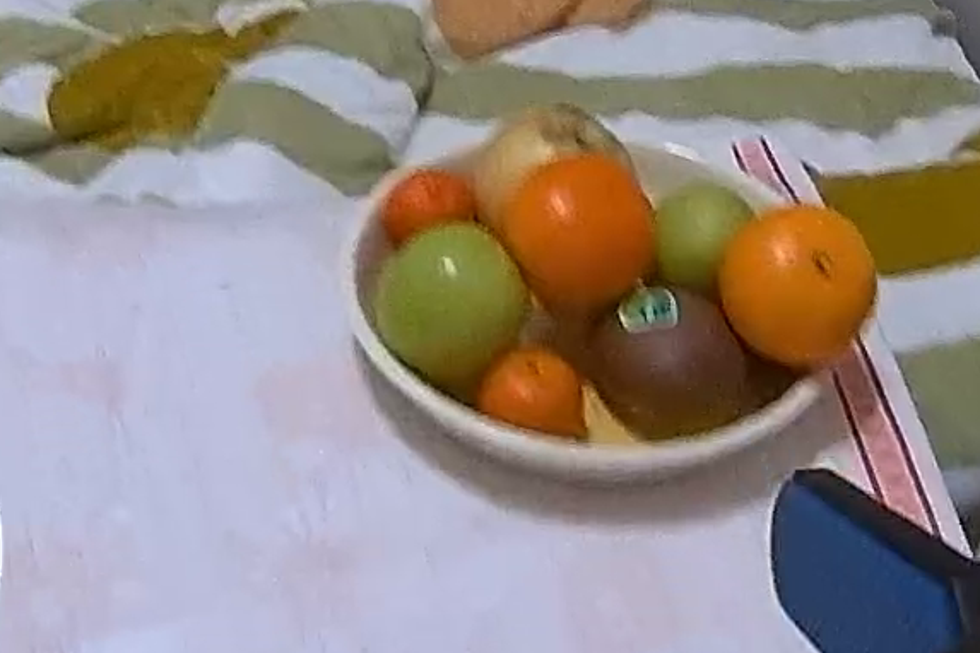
> Camera's view: is leftward or rightward the way to push the green apple so it ends up touching the brown kiwi?
Rightward.
> Splitting the picture with one vertical line so the green apple and the brown kiwi land on different sides, which side gets the brown kiwi: left or right?
Right.
> If y coordinates were measured upward from the bottom edge of the photo, which of the brown kiwi or the large orange near (582, 235) would have the larger y?
The large orange.
> If the pale pink cloth near (188, 465) were shoved to the left across the picture, would it head toward the edge or the middle?
The edge.
> Should the operator aim the camera further right or left to frame the pale pink cloth near (188, 465) in the middle?
Left.
